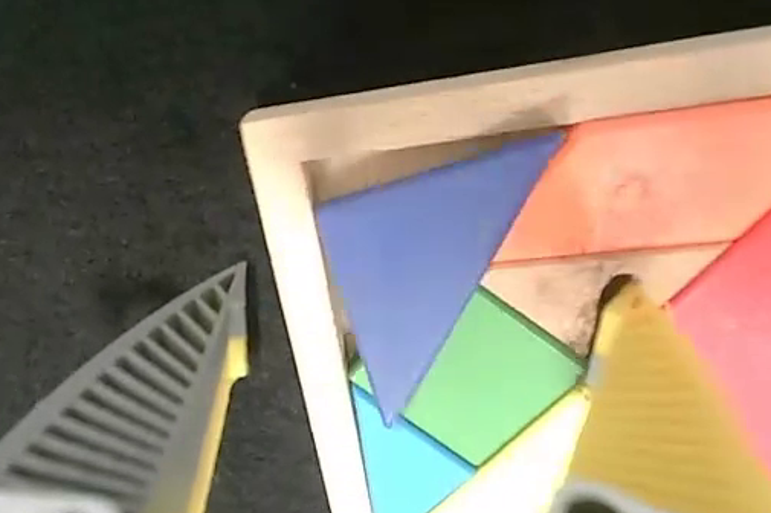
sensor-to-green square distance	137 millimetres
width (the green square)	23 millimetres
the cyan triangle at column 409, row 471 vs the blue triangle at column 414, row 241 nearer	the blue triangle
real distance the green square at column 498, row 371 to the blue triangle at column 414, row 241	36 millimetres
